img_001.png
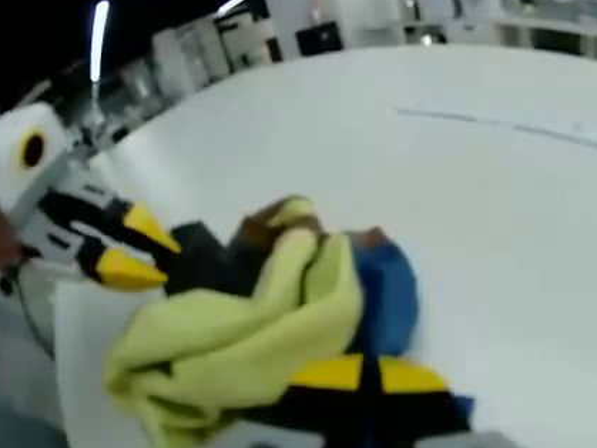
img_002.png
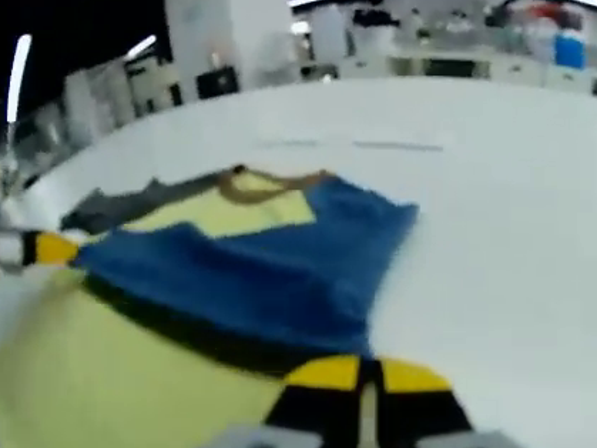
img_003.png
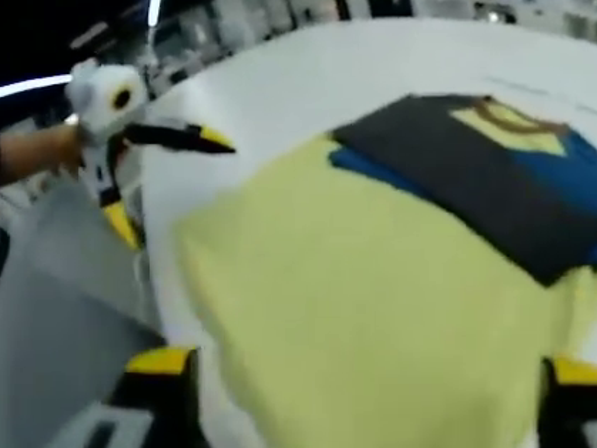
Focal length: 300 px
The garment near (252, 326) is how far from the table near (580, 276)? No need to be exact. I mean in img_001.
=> around 191 millimetres
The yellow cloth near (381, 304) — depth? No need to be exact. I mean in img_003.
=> around 190 millimetres
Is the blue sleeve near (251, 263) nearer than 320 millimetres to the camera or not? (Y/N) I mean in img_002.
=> Y
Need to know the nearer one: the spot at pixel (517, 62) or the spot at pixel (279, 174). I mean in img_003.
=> the spot at pixel (279, 174)
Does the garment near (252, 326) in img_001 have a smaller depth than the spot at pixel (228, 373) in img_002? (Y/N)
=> Y
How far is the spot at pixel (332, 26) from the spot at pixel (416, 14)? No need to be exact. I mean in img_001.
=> around 757 millimetres
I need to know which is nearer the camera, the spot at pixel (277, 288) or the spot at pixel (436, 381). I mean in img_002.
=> the spot at pixel (436, 381)
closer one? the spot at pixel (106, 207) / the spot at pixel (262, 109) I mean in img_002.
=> the spot at pixel (106, 207)
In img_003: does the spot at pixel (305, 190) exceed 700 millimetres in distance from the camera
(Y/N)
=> N
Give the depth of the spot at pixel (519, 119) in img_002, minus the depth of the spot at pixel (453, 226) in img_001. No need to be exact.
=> 175 millimetres
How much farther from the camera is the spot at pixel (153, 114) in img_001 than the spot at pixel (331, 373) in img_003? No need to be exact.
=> 4909 millimetres
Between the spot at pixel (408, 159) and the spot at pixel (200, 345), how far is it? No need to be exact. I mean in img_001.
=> around 266 millimetres
